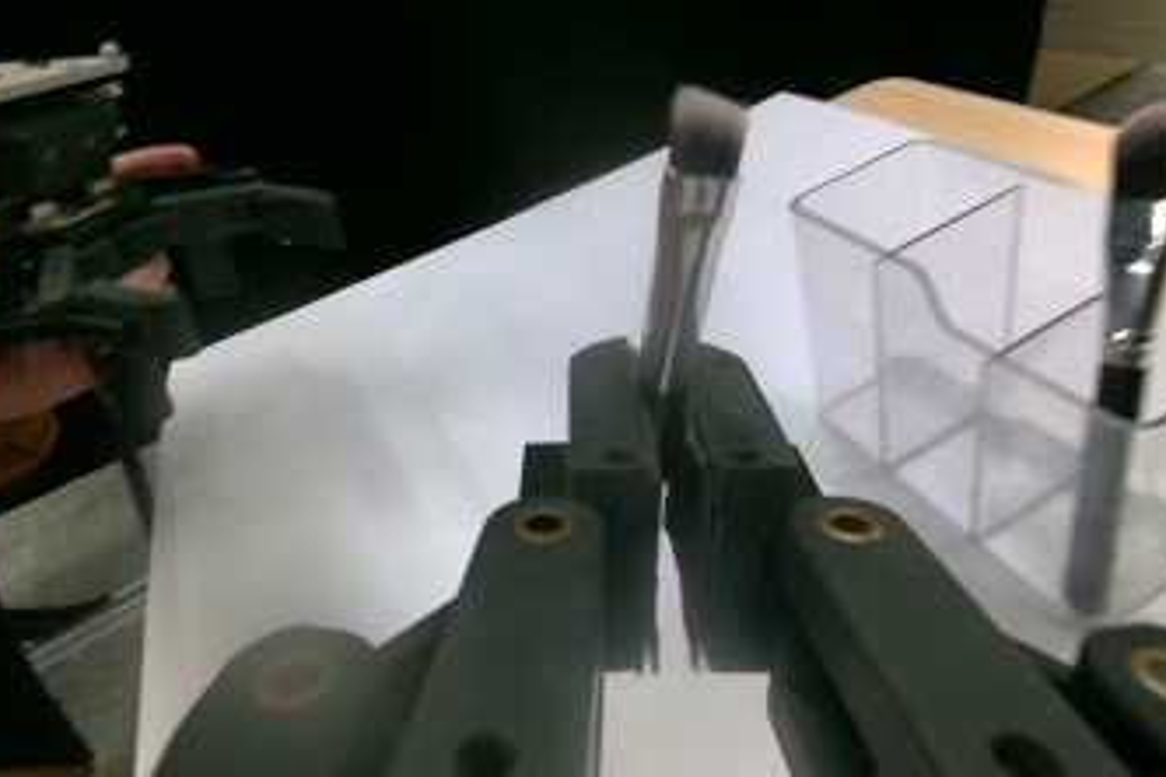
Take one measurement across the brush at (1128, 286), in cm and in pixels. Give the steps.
Actual span ≈ 14.1 cm
Endpoints: (1068, 600), (1164, 101)
Span in the image = sqrt((1164 - 1068)^2 + (600 - 101)^2) = 508 px
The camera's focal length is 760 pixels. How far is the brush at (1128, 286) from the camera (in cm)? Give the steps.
Depth = focal length * actual span / span in the image = 760 * 14.1 / 508 = 21.1 cm
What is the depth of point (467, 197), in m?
0.876
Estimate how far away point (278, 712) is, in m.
0.053
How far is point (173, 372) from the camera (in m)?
0.507
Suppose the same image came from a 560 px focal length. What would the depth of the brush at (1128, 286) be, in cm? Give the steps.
Depth = focal length * actual span / span in the image = 560 * 14.1 / 508 = 15.5 cm
